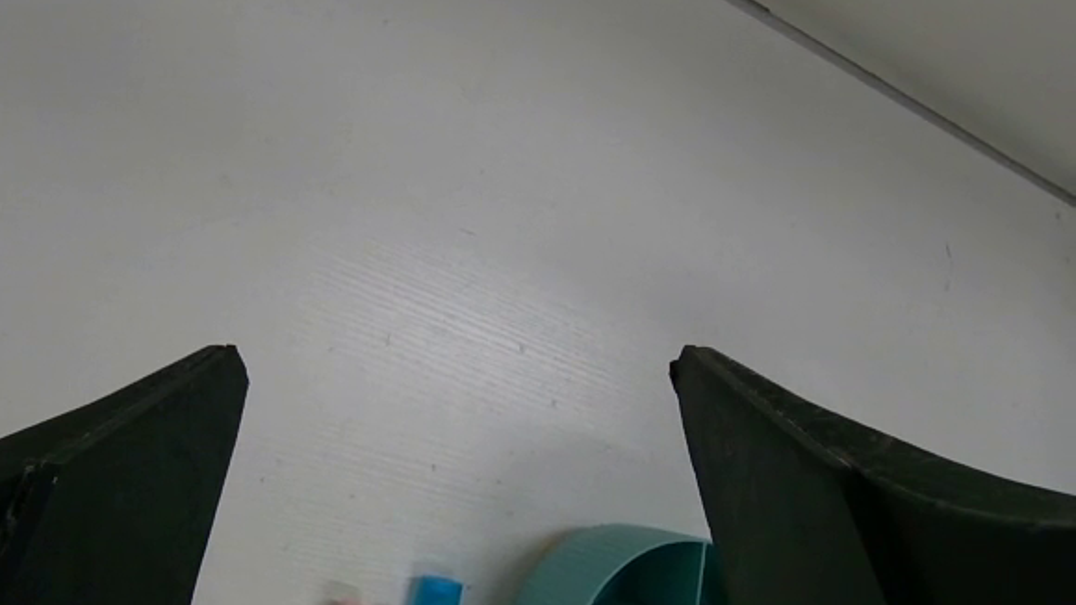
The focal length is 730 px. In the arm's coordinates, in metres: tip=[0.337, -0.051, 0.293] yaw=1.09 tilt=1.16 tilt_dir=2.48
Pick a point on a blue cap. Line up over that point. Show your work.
Blue cap: pixel (438, 594)
Spot straight below the gripper: (282, 417)
Error right in the picture ≈ 0.089 m
Error up in the picture ≈ -0.097 m
Picture right, in the arm's axes = (cos(yaw), sin(yaw)) = (cos(1.09), sin(1.09)) = (0.462, 0.887)
Picture up, in the arm's axes = (-sin(yaw), cos(yaw)) = (-0.887, 0.462)
Move = error right · picture right + error up · picture up = 0.089 · (0.462, 0.887) + (-0.097) · (-0.887, 0.462) = (0.127, 0.034) m
New position = tip + move = (0.337, -0.051) + (0.127, 0.034) = (0.464, -0.017) m
Length of the move = √(0.127² + 0.034²) = 0.131 m
Already lined up (within 0.02 m)? 0.131 ≥ 0.02, so no
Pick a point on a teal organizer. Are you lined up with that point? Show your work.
Teal organizer: pixel (620, 604)
Spot straight below the gripper: (282, 417)
Error right in the picture ≈ 0.186 m
Error up in the picture ≈ -0.103 m
Picture right, in the arm's axes = (cos(yaw), sin(yaw)) = (cos(1.09), sin(1.09)) = (0.462, 0.887)
Picture up, in the arm's axes = (-sin(yaw), cos(yaw)) = (-0.887, 0.462)
Move = error right · picture right + error up · picture up = 0.186 · (0.462, 0.887) + (-0.103) · (-0.887, 0.462) = (0.177, 0.117) m
New position = tip + move = (0.337, -0.051) + (0.177, 0.117) = (0.514, 0.066) m
Length of the move = √(0.177² + 0.117²) = 0.212 m
Lined up (within 0.02 m)? 0.212 ≥ 0.02, so no
